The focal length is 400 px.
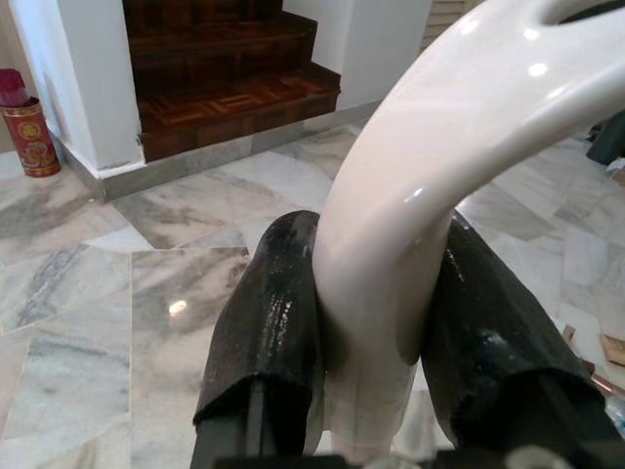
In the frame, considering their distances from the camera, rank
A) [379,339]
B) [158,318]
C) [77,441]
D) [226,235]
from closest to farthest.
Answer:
[379,339], [77,441], [158,318], [226,235]

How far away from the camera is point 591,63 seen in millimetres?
63

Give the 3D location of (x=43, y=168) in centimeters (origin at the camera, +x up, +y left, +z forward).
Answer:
(19.1, 85.3, 124.8)

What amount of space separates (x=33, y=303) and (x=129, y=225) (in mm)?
319

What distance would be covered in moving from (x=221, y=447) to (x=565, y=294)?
4.433ft

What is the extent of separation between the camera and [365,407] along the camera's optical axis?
0.278ft

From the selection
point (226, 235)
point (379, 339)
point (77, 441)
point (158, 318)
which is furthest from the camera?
point (226, 235)

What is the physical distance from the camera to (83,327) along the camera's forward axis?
0.869 m

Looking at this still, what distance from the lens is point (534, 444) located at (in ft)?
0.261

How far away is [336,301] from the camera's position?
0.205 ft

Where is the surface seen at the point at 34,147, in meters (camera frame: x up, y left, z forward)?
(0.249, 0.847, 1.200)

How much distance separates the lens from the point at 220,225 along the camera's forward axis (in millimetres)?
1186

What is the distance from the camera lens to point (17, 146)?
46.91 inches

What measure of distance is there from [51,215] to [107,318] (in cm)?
44.1

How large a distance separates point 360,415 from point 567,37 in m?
0.085

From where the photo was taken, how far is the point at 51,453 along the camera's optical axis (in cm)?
69.2

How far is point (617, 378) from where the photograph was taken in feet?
3.184

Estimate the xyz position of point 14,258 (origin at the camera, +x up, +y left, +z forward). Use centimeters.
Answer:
(-7.5, 75.3, 99.3)

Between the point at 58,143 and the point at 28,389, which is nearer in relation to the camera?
the point at 28,389

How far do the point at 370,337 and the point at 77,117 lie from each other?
1.264m

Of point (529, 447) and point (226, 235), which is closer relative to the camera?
point (529, 447)

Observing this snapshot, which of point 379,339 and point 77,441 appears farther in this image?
point 77,441

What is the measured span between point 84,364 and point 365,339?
0.924m
